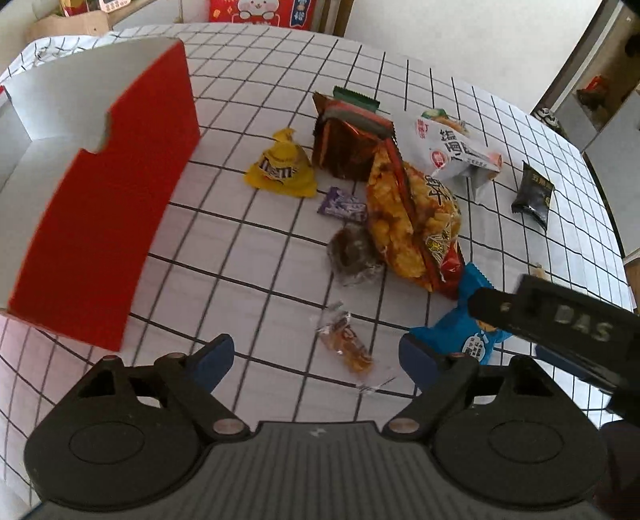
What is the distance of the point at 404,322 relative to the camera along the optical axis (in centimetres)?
20.4

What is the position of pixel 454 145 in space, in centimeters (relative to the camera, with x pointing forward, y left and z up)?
(21.3, -11.3, 9.9)

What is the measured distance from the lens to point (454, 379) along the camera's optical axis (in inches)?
3.02

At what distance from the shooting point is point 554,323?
82 millimetres

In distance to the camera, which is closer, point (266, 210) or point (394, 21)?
point (266, 210)

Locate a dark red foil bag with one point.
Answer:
(344, 146)

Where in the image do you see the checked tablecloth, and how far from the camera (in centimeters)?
(248,248), 21.2 centimeters

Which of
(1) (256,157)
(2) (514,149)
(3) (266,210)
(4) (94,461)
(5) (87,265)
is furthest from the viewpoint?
(2) (514,149)

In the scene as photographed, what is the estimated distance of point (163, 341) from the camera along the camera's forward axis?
177mm

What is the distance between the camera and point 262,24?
68.6 centimetres

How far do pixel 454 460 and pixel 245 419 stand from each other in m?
0.151

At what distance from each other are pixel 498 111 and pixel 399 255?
383 mm

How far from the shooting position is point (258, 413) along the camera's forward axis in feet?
0.551

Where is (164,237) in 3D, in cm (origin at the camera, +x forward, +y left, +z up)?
(20.6, 11.6, 2.2)

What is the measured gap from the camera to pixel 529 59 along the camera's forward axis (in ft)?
2.239

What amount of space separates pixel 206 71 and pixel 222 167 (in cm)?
18.2

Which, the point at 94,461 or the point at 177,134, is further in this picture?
the point at 177,134

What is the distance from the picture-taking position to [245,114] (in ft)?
0.886

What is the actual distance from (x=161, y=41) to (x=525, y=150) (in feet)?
1.467

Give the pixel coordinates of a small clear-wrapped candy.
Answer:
(346,342)
